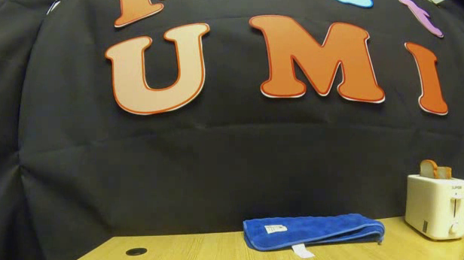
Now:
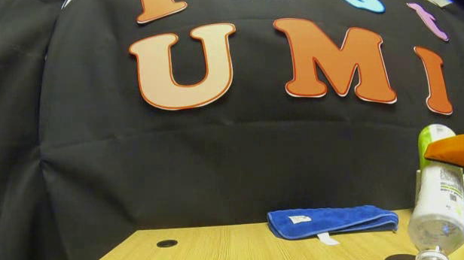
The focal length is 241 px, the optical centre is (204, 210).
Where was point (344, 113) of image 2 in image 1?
[325, 114]
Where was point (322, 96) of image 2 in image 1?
[300, 96]
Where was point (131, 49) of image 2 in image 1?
[107, 53]
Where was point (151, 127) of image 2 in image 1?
[124, 132]
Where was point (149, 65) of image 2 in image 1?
[123, 69]
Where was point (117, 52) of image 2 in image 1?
[95, 56]
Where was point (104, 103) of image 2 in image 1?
[79, 109]
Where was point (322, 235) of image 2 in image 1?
[297, 247]
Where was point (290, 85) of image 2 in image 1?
[266, 85]
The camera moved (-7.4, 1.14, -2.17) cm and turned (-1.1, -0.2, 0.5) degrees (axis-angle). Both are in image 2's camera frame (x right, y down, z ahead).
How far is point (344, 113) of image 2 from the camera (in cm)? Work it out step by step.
In image 1: (325, 114)
Lens distortion: too large to triangulate
Depth by eye ≈ 54.0 cm
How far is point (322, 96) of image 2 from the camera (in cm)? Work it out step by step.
In image 1: (300, 96)
Lens distortion: too large to triangulate
Depth by eye ≈ 53.8 cm
